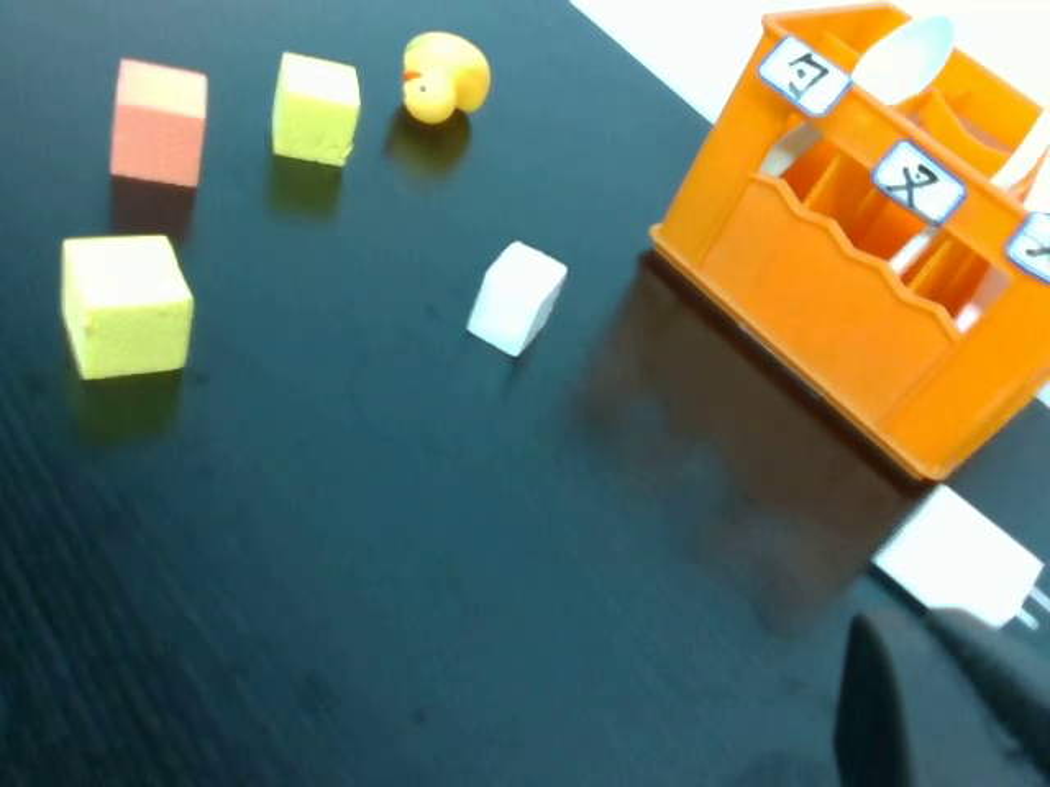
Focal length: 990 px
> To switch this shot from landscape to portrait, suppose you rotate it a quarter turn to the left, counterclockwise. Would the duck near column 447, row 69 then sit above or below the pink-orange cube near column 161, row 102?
above
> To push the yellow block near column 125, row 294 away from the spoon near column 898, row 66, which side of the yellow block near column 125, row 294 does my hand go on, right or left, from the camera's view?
right
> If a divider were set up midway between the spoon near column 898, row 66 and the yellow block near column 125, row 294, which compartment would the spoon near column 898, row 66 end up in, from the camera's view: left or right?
right
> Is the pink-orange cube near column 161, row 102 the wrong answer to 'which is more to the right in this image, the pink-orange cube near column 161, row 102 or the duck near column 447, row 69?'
yes
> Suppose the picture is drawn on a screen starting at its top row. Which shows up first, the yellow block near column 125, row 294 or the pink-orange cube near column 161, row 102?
the pink-orange cube
